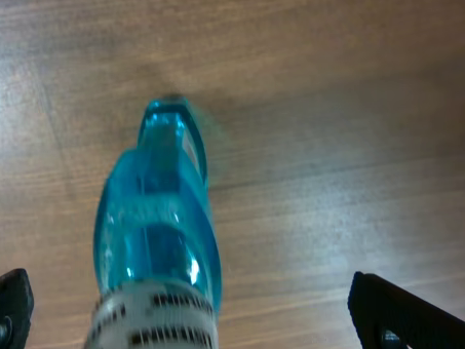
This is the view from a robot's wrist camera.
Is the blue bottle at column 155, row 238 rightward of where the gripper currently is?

no

